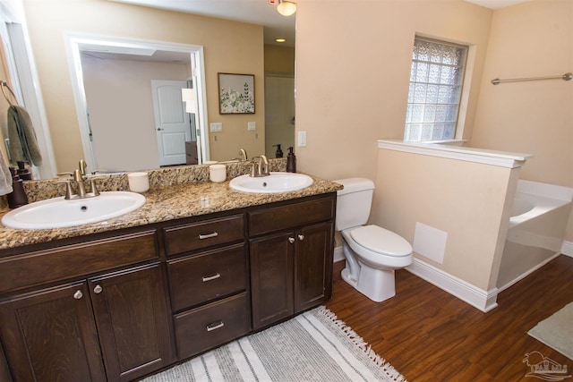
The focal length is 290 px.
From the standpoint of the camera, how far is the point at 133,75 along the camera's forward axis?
5.24 ft

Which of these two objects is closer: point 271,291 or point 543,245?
point 271,291

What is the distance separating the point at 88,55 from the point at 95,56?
0.10ft

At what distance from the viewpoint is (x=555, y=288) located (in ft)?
7.31

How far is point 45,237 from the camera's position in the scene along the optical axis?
3.54 feet

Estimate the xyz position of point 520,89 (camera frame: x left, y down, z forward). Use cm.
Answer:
(-226, -99, 284)

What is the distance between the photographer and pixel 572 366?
1.57m

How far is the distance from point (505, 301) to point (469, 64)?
7.50 feet

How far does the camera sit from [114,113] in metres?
1.60

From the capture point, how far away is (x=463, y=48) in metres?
2.99

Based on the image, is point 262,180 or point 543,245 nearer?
point 262,180

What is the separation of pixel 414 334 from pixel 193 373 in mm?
1300

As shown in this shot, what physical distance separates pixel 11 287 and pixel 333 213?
5.04 ft

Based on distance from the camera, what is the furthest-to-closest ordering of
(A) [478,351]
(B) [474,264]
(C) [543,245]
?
(C) [543,245] > (B) [474,264] > (A) [478,351]

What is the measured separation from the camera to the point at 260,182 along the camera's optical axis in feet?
6.32

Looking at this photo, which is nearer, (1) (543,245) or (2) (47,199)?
(2) (47,199)

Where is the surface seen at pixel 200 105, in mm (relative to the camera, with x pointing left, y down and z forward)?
(543, -540, 1843)

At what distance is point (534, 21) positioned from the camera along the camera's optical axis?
2.67 meters

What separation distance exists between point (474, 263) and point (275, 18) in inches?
84.0

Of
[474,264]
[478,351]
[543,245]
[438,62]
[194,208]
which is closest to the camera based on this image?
[194,208]

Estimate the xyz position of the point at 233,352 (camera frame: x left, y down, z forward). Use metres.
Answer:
(0.30, 0.91, 1.65)

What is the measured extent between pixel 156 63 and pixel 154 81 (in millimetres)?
103

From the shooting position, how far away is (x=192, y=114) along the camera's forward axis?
1.83 metres
